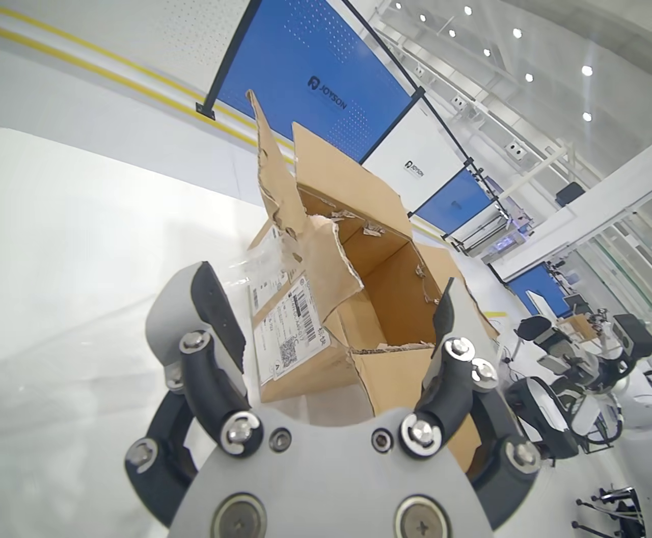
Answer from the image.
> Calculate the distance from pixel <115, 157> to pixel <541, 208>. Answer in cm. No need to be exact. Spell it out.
six hundred ninety-nine centimetres
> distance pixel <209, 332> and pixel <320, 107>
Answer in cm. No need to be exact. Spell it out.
two hundred thirty-five centimetres
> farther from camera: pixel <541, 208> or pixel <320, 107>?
pixel <541, 208>
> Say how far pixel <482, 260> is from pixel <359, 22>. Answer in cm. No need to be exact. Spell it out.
five hundred seven centimetres
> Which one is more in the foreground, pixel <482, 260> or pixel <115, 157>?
pixel <115, 157>
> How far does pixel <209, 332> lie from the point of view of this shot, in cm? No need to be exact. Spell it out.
eight centimetres
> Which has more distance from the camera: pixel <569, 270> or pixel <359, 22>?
pixel <569, 270>
